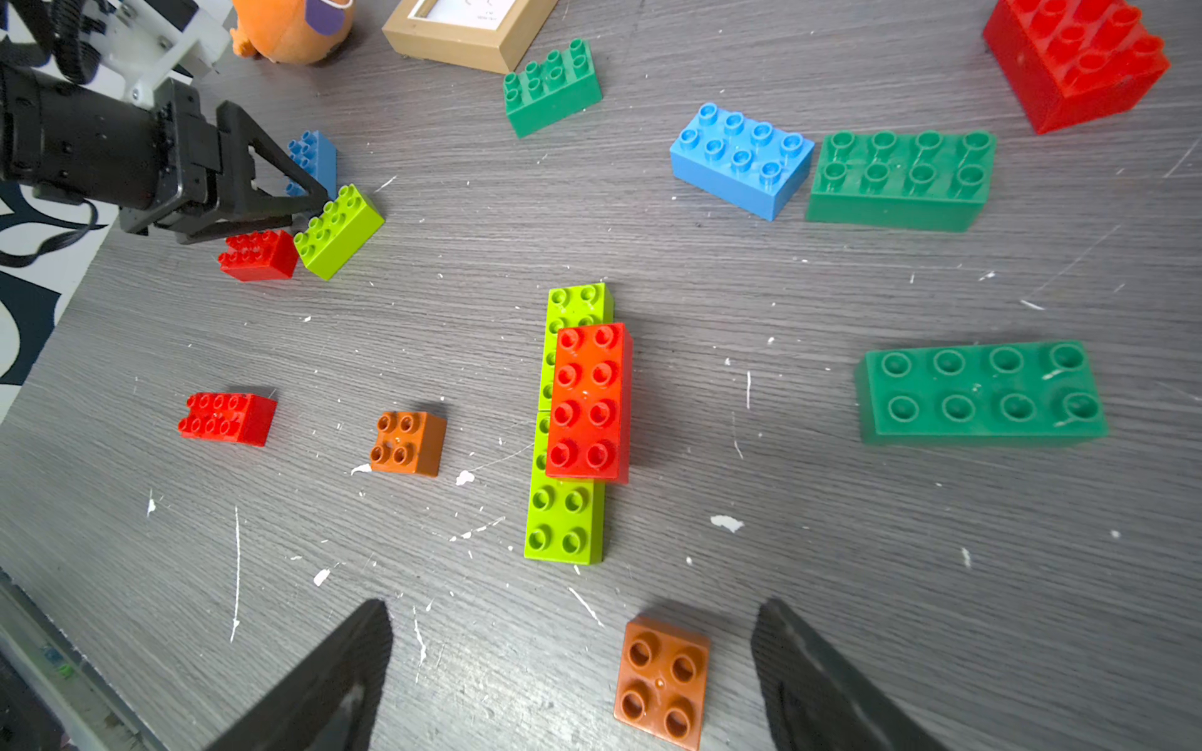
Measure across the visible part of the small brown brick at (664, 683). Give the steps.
True span: about 3.2 cm
Edges: (619, 677), (706, 689)
Span in pixels = sqrt((706 - 619)^2 + (689 - 677)^2) = 88 px
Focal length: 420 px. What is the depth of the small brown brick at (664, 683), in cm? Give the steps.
Distance from the camera = focal length * true span / span in pixels = 420 * 3.2 / 88 = 15.3 cm
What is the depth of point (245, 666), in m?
0.252
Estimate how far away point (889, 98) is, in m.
0.212
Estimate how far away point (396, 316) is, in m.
0.295
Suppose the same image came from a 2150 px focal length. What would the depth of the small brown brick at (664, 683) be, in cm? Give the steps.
Distance from the camera = focal length * true span / span in pixels = 2150 * 3.2 / 88 = 78.2 cm
